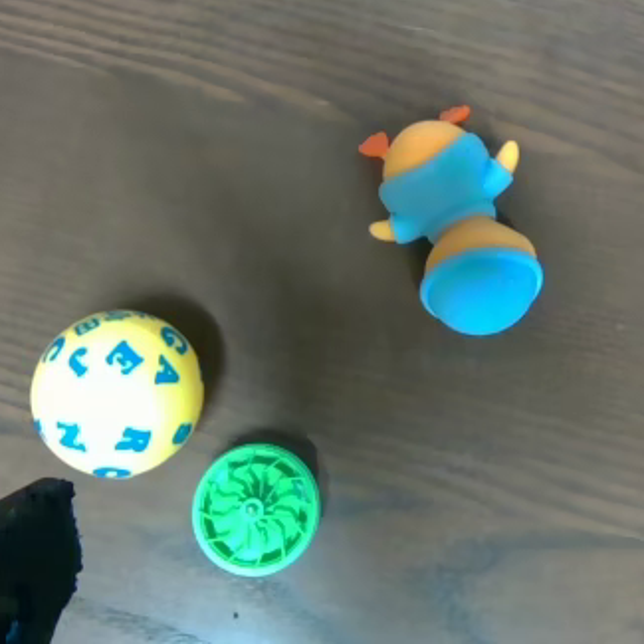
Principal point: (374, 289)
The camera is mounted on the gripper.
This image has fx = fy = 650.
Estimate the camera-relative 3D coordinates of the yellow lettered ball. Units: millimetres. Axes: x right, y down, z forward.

(-94, 35, 235)

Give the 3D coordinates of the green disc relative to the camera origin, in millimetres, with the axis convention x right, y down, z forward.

(-47, 88, 258)

